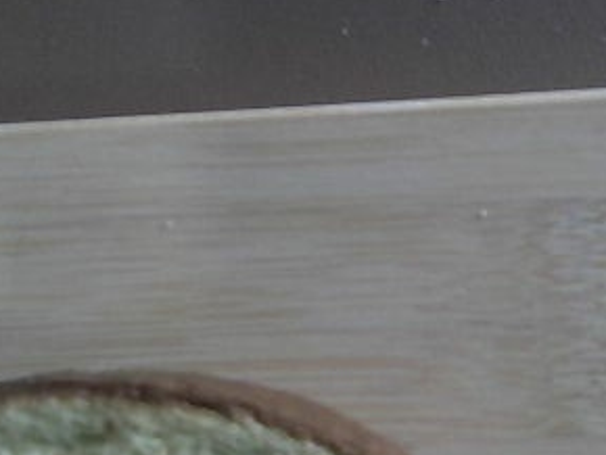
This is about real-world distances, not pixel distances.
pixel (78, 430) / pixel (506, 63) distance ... 4 inches
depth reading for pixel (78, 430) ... 6 inches
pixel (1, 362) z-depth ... 7 inches
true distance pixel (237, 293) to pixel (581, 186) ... 2 inches
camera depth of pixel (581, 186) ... 6 inches
